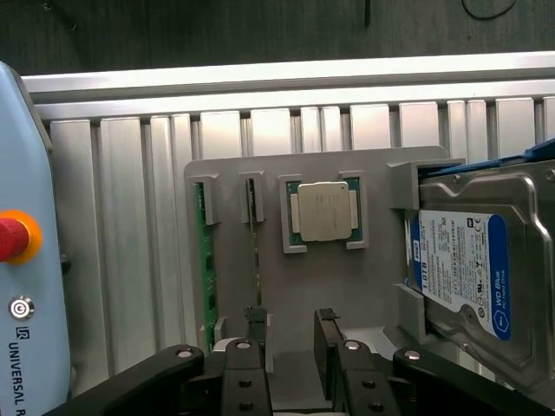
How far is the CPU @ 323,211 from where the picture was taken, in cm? 25.3 cm.
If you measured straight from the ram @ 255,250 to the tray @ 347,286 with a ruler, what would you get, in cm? 7.8 cm.
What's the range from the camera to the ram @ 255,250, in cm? 26.2 cm.
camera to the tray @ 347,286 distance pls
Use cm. 26.9 cm.
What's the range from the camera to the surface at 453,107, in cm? 27.5 cm.
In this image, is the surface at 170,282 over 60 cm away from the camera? Nope.
